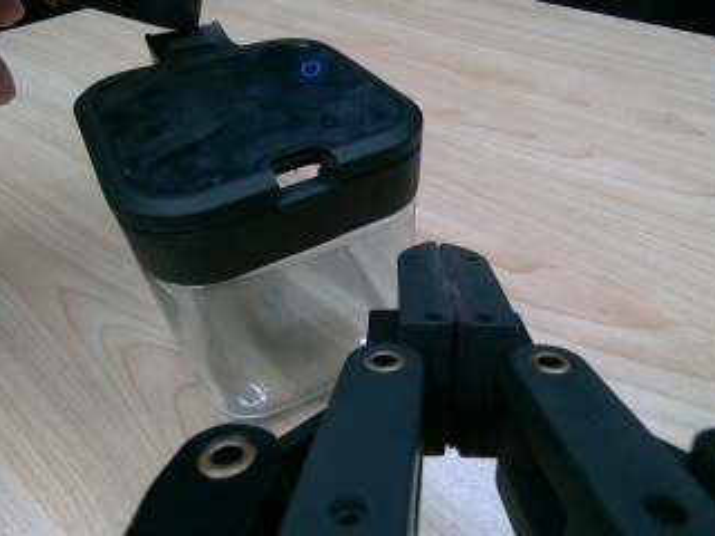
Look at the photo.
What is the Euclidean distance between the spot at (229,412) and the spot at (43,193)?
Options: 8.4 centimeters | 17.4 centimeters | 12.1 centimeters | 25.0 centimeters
17.4 centimeters
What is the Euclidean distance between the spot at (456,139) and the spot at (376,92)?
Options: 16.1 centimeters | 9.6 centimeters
16.1 centimeters
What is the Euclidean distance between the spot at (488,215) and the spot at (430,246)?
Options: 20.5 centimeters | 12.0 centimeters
12.0 centimeters
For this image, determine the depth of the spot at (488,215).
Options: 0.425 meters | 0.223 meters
0.223 meters
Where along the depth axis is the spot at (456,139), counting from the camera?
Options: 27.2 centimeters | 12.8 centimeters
27.2 centimeters
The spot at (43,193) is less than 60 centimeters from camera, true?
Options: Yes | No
Yes
